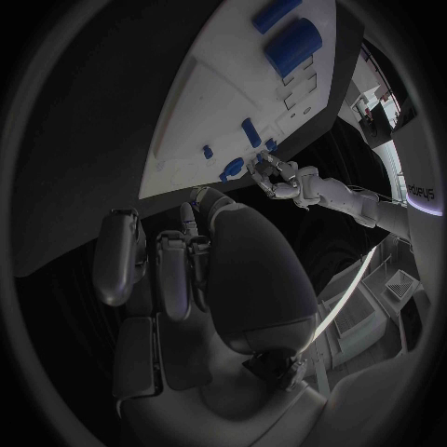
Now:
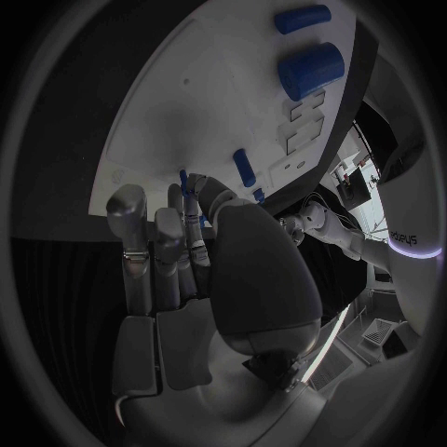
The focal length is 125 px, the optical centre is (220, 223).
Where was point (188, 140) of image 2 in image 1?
[207, 127]
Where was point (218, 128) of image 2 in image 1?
[226, 113]
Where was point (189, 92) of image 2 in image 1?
[202, 102]
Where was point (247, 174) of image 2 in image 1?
[253, 138]
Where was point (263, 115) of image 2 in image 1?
[260, 87]
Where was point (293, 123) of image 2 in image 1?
[287, 86]
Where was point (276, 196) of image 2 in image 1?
[288, 141]
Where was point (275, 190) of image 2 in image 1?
[285, 136]
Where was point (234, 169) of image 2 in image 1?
[243, 134]
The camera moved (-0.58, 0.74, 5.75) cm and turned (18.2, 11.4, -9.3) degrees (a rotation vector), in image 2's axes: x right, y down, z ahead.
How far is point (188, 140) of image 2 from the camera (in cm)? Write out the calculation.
In image 1: (207, 127)
Lens distortion: too large to triangulate
Depth by eye ≈ 10.1 cm
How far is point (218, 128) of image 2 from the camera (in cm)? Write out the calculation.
In image 1: (226, 113)
Lens distortion: too large to triangulate
Depth by eye ≈ 10.4 cm
